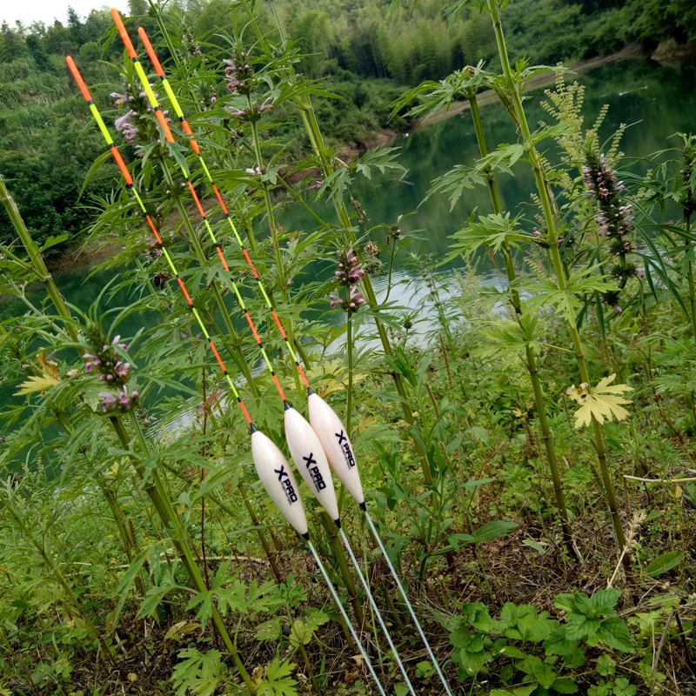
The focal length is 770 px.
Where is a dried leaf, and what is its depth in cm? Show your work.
Location: (599, 402)
Edge pixels: (575, 411), (632, 390)
Span in the image = sqrt((632 - 575)^2 + (411 - 390)^2) = 61 px
True span ≈ 7.6 cm
Depth = focal length * true span / span in the image = 770 * 7.6 / 61 = 95.9 cm
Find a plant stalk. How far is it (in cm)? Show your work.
Location: (530, 354)
Edge pixels: (474, 93), (575, 556)
Span in the image = sqrt((575 - 474)^2 + (556 - 93)^2) = 474 px
True span ≈ 68.0 cm
Depth = focal length * true span / span in the image = 770 * 68.0 / 474 = 110.5 cm
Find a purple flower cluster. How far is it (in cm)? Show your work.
Location: (612, 222)
Edge pixels: (592, 150), (620, 312)
Span in the image = sqrt((620 - 592)^2 + (312 - 150)^2) = 164 px
True span ≈ 25.5 cm
Depth = focal length * true span / span in the image = 770 * 25.5 / 164 = 119.7 cm
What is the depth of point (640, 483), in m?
1.23
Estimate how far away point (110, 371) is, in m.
0.93
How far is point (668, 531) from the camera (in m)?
1.14
